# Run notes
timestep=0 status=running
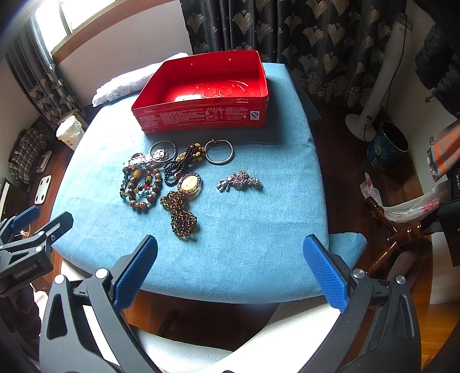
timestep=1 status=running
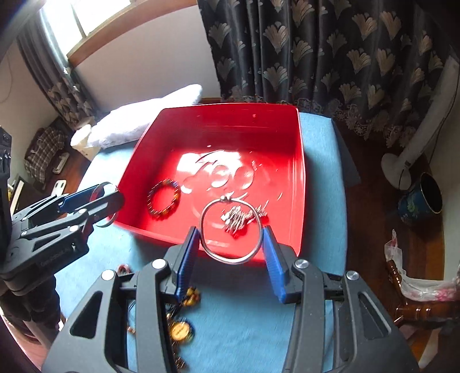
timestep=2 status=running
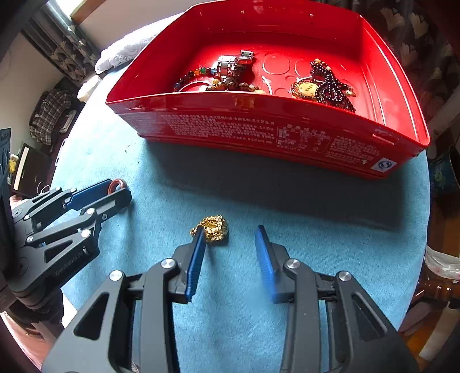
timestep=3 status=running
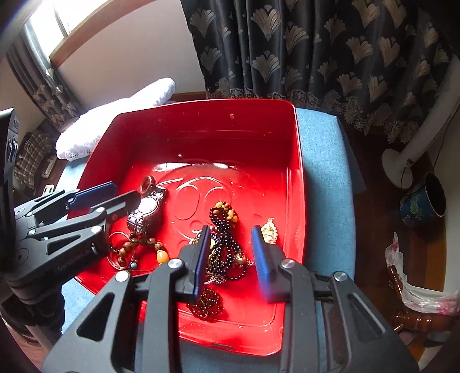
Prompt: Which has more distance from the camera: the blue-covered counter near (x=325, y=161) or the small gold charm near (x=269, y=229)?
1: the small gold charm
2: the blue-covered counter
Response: 2

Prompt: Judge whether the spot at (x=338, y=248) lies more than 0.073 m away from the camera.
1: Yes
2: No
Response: 1

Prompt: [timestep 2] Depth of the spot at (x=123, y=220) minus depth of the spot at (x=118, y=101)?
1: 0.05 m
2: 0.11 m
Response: 1

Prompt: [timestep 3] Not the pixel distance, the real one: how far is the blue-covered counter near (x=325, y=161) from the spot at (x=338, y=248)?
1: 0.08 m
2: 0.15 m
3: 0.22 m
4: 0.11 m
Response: 4

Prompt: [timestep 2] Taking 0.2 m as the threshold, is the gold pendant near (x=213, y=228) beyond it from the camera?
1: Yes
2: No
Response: 2

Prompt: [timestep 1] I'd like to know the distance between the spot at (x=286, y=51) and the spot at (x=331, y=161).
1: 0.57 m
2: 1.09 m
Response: 1

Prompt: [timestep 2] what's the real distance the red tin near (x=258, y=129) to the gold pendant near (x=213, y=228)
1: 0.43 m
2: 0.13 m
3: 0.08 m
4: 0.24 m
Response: 3

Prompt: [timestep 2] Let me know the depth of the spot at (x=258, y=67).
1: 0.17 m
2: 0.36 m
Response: 1

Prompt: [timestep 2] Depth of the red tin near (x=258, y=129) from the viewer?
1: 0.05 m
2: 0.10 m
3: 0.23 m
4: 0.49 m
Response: 2

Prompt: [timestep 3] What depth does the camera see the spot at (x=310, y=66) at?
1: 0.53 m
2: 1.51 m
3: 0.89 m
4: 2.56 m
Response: 1

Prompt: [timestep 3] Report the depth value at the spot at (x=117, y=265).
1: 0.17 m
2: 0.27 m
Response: 1

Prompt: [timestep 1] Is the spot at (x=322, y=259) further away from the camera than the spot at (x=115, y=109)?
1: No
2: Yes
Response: 1

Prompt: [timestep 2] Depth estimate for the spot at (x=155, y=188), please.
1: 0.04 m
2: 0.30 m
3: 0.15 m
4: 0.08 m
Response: 3

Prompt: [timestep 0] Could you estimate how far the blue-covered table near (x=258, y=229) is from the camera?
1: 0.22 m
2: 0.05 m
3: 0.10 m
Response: 1

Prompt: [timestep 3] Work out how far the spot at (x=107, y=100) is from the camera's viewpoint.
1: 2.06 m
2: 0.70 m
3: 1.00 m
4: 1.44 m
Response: 3

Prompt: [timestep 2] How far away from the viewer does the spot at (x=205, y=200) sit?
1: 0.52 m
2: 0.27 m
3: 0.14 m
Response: 3

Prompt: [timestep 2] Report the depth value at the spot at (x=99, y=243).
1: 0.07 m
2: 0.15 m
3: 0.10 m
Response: 2

